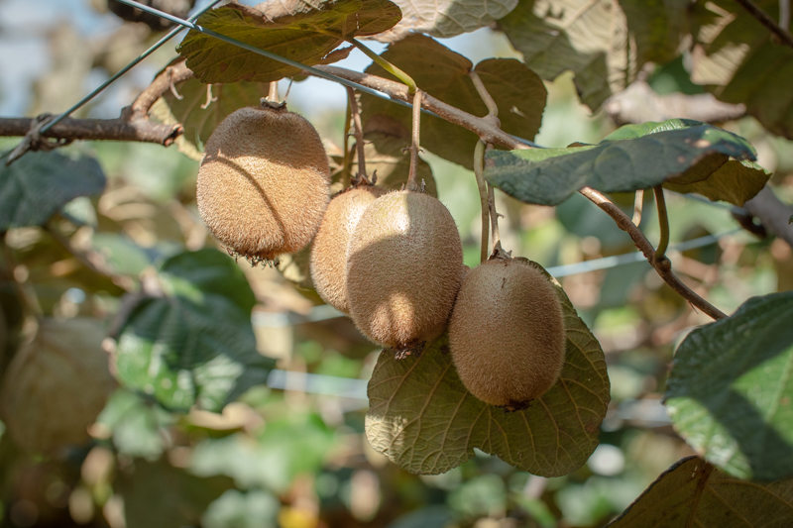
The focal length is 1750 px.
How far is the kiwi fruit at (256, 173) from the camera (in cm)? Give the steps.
Edge pixels: (263, 105), (263, 258)
Physical size ≈ 6.5 cm
Size in pixels = 258 - 105 = 153 px
Distance = focal length * physical size / size in pixels = 1750 * 6.5 / 153 = 74.3 cm
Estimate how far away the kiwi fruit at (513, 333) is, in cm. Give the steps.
Edge pixels: (510, 258), (510, 408)
Physical size ≈ 6.1 cm
Size in pixels = 408 - 258 = 150 px
Distance = focal length * physical size / size in pixels = 1750 * 6.1 / 150 = 71.2 cm
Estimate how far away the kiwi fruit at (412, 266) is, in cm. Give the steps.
Edge pixels: (407, 183), (406, 347)
Physical size ≈ 6.7 cm
Size in pixels = sqrt((407 - 406)^2 + (347 - 183)^2) = 164 px
Distance = focal length * physical size / size in pixels = 1750 * 6.7 / 164 = 71.5 cm
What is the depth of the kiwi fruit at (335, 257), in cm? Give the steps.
Edge pixels: (365, 185), (329, 304)
Physical size ≈ 5.4 cm
Size in pixels = sqrt((365 - 329)^2 + (304 - 185)^2) = 124 px
Distance = focal length * physical size / size in pixels = 1750 * 5.4 / 124 = 76.2 cm
